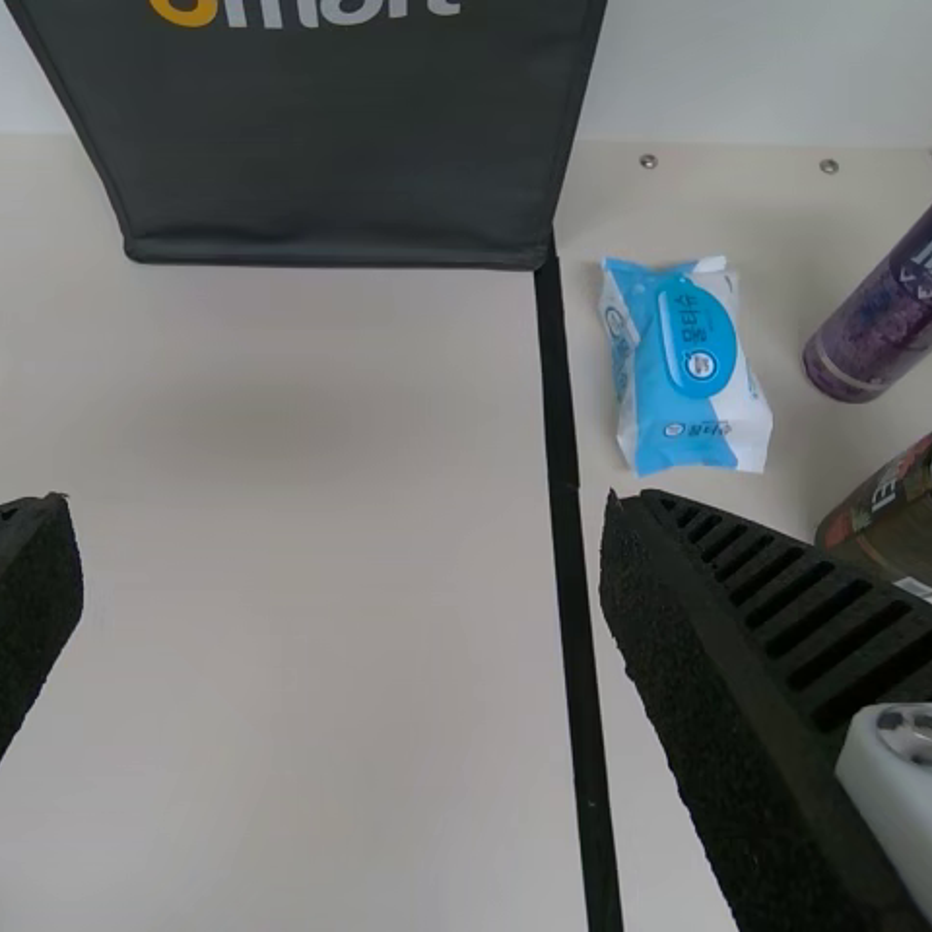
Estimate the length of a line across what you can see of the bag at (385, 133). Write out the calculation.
Real size ≈ 29.0 cm
Edge pixels: (78, 133), (573, 133)
Size in the image = 573 - 78 = 495 px
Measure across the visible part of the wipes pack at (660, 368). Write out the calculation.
Real size ≈ 7.5 cm
Edge pixels: (615, 374), (744, 357)
Size in the image = √((744 - 615)² + (374 - 357)²) = 130 px
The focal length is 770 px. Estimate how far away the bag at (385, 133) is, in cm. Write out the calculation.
Depth = focal length × real size / size in the image = 770 × 29.0 / 495 = 45.1 cm
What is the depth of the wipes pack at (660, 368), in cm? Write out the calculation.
Depth = focal length × real size / size in the image = 770 × 7.5 / 130 = 44.4 cm
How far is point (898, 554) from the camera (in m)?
0.385
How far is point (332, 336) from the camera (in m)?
0.515
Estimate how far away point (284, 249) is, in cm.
52.8
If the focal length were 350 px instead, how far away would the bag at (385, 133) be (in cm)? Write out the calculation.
Depth = focal length × real size / size in the image = 350 × 29.0 / 495 = 20.5 cm
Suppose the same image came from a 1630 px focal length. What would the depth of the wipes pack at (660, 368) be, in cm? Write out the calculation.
Depth = focal length × real size / size in the image = 1630 × 7.5 / 130 = 94.0 cm
